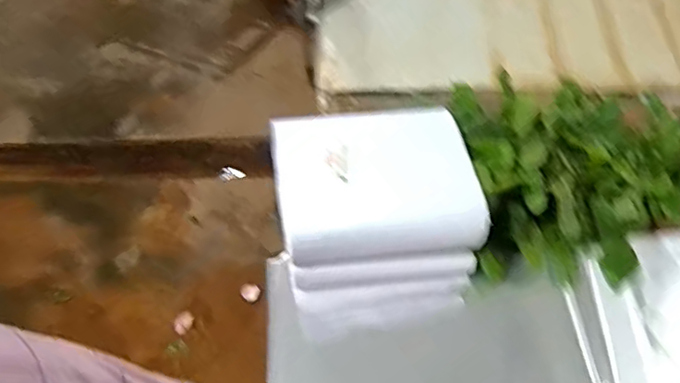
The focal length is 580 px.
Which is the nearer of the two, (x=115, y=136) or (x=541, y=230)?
(x=541, y=230)

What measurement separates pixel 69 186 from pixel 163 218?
1.346 feet

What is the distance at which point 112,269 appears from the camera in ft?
5.505

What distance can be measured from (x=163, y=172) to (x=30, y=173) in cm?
42.0

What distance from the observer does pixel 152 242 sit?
5.527 feet

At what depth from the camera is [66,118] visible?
205.9 centimetres

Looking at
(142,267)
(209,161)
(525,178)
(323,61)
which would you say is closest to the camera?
(525,178)

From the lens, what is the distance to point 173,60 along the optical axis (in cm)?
204.2

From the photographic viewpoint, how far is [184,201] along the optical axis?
170.3 cm

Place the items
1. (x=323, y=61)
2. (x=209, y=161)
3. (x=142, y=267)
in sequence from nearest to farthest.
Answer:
(x=323, y=61) → (x=142, y=267) → (x=209, y=161)

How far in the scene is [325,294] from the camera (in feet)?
2.266

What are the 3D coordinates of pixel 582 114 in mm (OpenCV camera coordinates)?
(312, -99, 735)

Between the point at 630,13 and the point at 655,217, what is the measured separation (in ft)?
1.650

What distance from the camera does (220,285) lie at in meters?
1.590

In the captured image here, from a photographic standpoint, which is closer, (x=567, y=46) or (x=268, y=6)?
(x=567, y=46)

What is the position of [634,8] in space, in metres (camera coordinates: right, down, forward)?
(0.542, -0.337, 1.053)

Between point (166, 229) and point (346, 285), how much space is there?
3.718 ft

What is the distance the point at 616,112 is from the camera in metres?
0.748

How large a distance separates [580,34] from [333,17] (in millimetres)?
436

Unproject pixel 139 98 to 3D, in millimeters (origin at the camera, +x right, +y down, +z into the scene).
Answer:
(-693, -322, 2035)

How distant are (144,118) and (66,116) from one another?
281 mm

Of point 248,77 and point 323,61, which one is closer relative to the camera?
point 323,61

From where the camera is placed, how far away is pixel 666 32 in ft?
3.316
